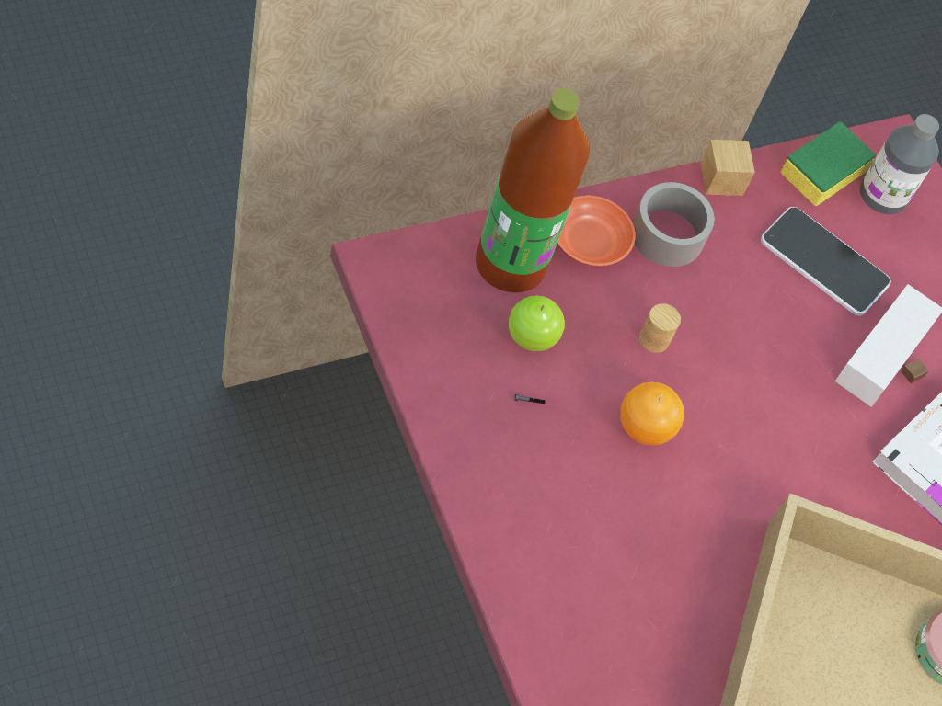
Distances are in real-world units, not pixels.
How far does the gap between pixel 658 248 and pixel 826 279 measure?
0.220 meters

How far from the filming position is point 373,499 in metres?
2.823

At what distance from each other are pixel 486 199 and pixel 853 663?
1.026m

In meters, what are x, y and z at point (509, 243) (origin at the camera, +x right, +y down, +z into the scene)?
(0.044, -0.126, 2.018)

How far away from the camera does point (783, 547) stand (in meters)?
1.896

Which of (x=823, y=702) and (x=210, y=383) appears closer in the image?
(x=823, y=702)

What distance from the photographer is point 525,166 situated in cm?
190.3

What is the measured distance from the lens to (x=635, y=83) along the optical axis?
2.549 metres

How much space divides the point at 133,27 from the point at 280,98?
107.2 cm

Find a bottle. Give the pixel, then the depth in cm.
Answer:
(901, 165), 217.6 cm

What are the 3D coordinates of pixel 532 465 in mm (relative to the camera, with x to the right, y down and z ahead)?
(69, 127, 1982)

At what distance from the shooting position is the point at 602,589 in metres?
1.918

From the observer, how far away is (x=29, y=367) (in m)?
2.842

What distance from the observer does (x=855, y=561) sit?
78.01 inches

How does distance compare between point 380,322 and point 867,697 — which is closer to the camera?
point 867,697

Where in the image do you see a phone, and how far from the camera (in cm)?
(825, 260), 219.1 cm

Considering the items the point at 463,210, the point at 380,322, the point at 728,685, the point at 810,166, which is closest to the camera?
the point at 728,685

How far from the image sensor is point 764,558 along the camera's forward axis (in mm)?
1935

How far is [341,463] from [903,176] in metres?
1.072
